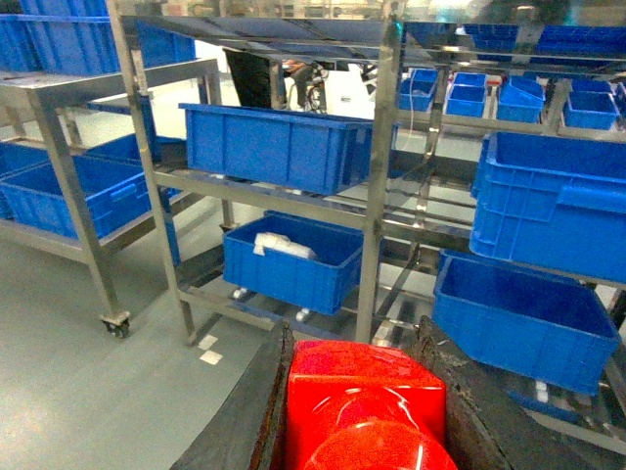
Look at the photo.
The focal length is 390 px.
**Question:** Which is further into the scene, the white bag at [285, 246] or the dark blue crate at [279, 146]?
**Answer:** white bag

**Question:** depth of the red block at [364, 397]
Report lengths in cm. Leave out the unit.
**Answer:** 7.4

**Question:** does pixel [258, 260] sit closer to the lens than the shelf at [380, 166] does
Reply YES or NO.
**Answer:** NO

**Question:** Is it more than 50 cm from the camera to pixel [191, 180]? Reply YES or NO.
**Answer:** YES

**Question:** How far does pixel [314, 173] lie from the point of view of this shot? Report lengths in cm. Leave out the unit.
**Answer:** 94.9

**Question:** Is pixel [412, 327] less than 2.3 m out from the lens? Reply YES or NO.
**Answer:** YES

